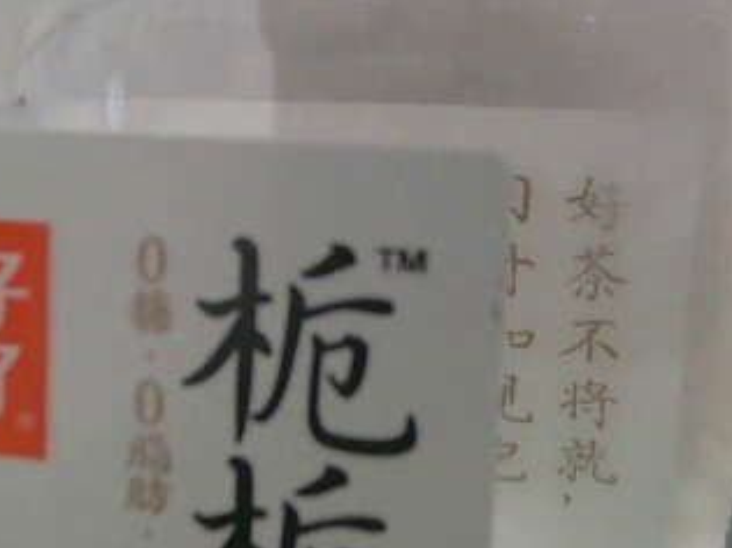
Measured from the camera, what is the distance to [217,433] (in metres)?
0.050

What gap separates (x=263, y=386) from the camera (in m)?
0.050

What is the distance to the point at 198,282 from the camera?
0.161 ft

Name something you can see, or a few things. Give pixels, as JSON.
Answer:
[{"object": "white label", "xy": [363, 358]}]

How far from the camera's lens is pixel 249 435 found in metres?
0.050

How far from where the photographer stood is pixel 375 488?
2.00 inches

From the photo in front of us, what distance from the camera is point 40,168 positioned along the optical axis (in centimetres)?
4.9
